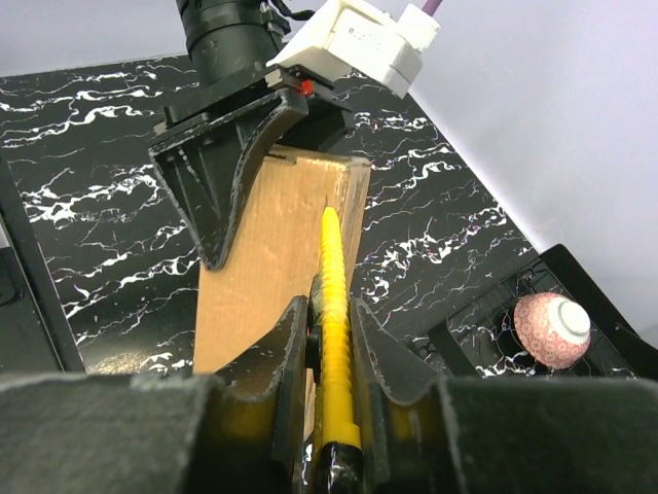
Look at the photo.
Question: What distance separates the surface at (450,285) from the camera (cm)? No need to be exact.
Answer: 63 cm.

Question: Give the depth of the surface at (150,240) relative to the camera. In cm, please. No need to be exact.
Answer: 53 cm.

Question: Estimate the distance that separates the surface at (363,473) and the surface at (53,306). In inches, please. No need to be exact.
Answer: 20 in.

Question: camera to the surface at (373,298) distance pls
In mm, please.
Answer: 583 mm.

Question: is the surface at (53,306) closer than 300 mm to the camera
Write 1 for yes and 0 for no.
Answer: 0

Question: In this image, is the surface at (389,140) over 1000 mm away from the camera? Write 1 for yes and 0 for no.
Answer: 0

